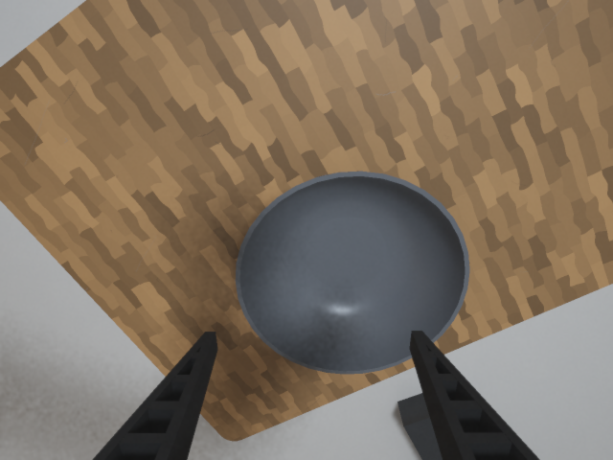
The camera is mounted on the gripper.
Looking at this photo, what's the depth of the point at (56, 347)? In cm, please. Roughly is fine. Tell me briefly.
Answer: Roughly 35 cm.
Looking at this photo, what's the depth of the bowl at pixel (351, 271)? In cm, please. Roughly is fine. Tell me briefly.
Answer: Roughly 31 cm.
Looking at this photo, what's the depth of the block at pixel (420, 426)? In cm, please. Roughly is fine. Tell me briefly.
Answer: Roughly 34 cm.
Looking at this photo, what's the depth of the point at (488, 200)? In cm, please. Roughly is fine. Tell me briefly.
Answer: Roughly 29 cm.
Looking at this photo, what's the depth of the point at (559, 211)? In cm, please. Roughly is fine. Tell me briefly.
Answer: Roughly 29 cm.
